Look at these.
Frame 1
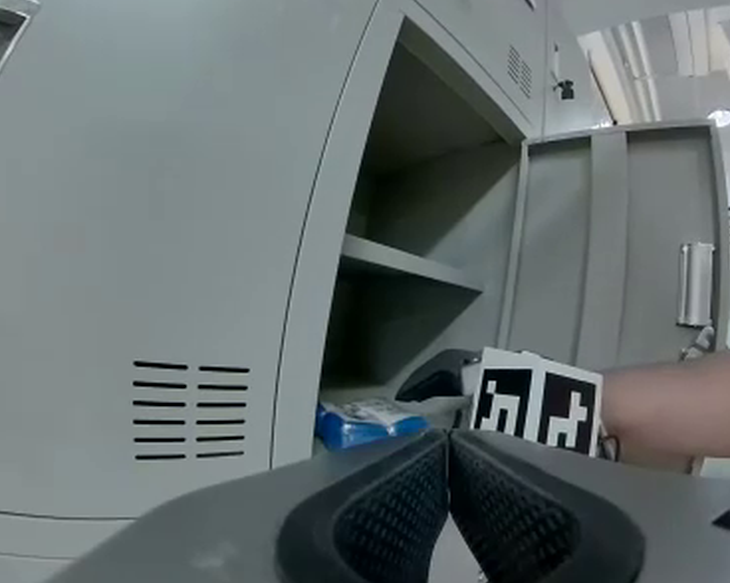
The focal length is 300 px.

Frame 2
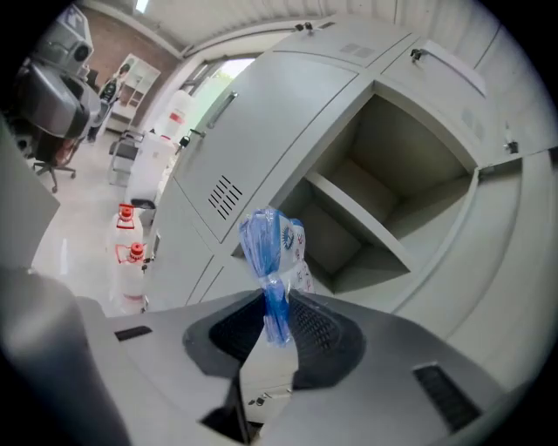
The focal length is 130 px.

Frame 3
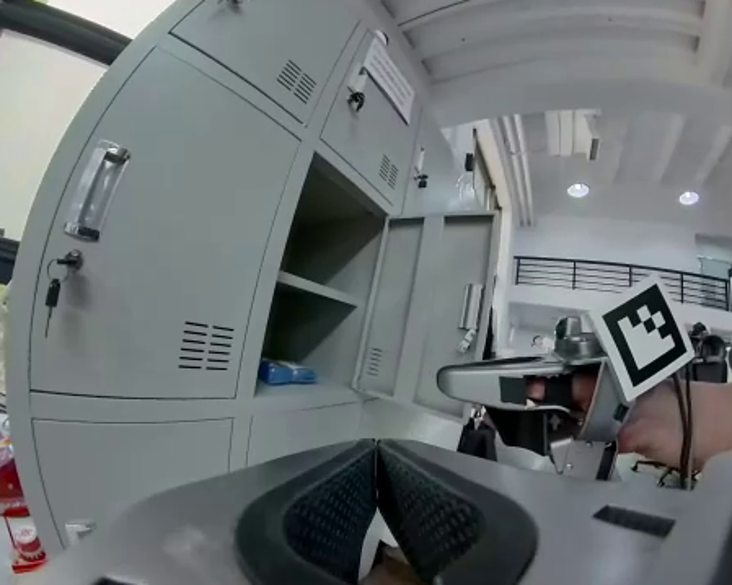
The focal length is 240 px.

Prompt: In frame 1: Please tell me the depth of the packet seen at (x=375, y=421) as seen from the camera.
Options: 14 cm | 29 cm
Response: 29 cm

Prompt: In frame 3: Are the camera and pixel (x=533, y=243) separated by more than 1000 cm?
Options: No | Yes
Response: No

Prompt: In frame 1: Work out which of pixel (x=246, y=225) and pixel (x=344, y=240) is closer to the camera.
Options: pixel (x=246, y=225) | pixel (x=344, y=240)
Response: pixel (x=246, y=225)

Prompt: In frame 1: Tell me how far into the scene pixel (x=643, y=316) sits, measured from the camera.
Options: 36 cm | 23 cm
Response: 23 cm

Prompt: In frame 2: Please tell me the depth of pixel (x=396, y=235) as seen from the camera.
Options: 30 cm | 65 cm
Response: 30 cm

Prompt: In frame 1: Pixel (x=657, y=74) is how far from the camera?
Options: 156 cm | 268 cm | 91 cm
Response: 268 cm

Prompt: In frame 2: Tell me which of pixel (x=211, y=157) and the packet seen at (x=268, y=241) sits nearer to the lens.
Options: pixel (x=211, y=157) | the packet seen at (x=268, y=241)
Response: the packet seen at (x=268, y=241)

